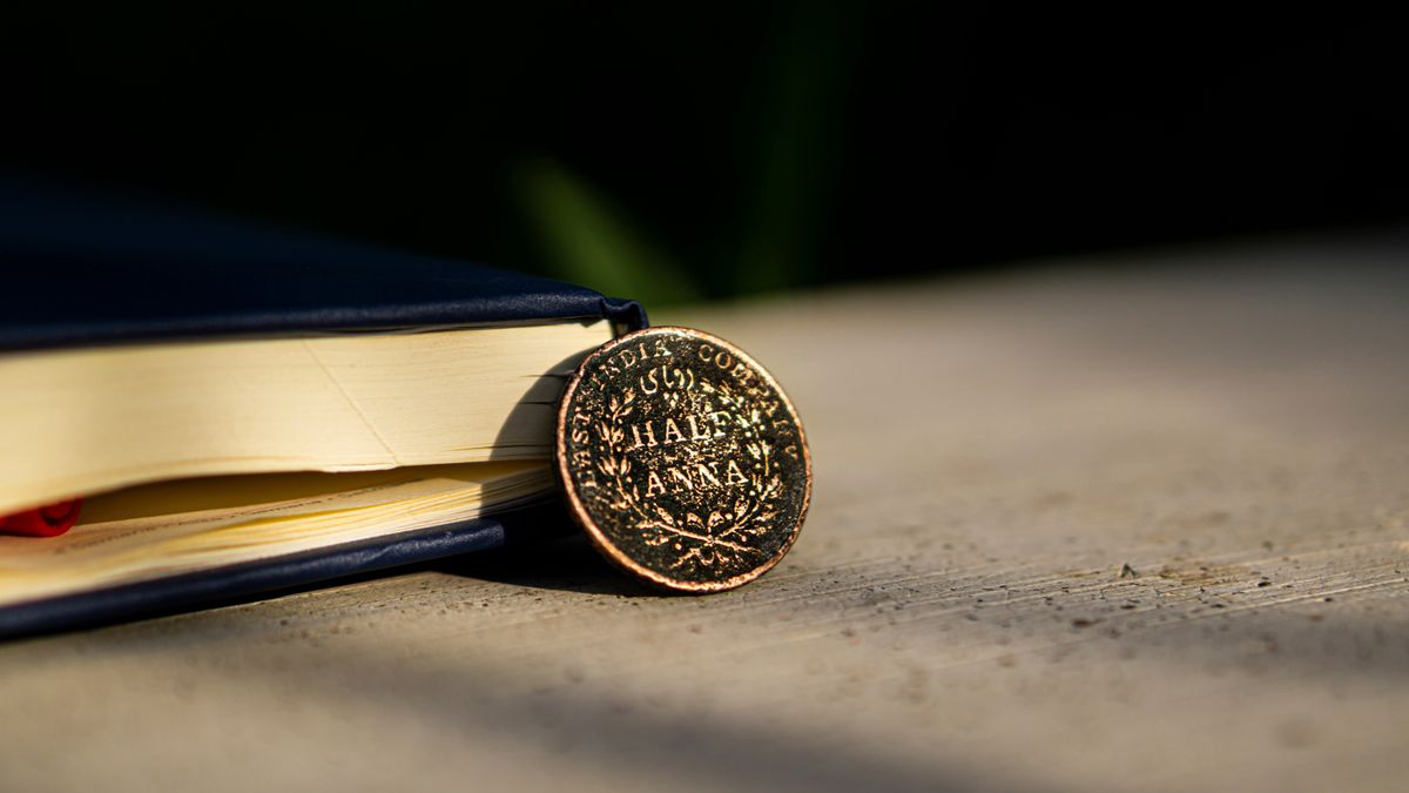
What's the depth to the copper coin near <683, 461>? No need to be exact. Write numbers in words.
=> twenty-one centimetres
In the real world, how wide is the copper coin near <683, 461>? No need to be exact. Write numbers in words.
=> three centimetres
